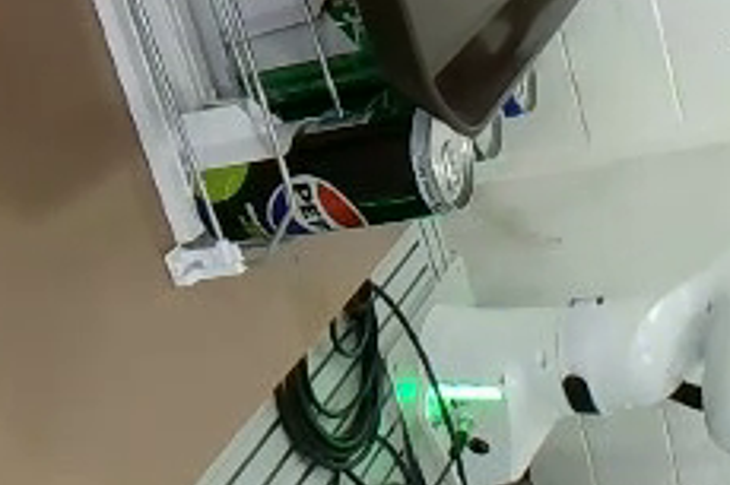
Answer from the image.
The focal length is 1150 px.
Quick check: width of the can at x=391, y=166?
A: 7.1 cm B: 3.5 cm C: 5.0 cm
C
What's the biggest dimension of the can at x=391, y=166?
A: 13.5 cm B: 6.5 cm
A
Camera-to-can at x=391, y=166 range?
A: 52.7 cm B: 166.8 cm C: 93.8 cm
A
